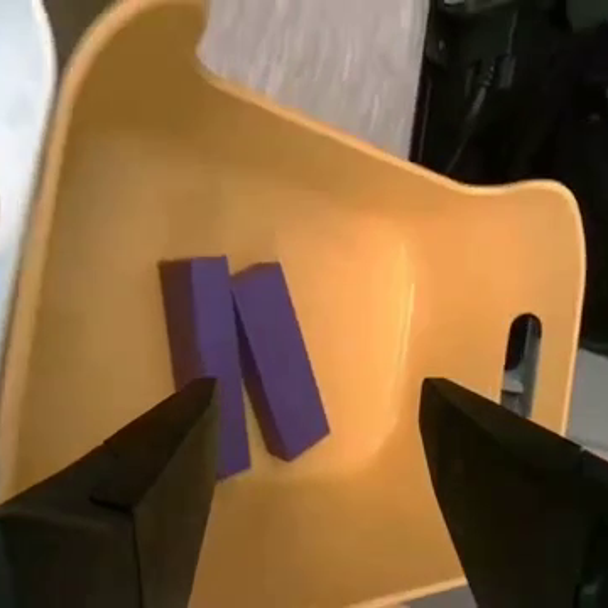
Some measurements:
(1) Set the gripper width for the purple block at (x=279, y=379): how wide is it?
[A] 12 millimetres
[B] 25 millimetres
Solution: [B]
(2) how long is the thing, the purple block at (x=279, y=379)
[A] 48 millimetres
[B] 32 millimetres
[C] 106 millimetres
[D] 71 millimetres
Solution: [D]
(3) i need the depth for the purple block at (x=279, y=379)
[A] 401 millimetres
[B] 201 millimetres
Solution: [B]
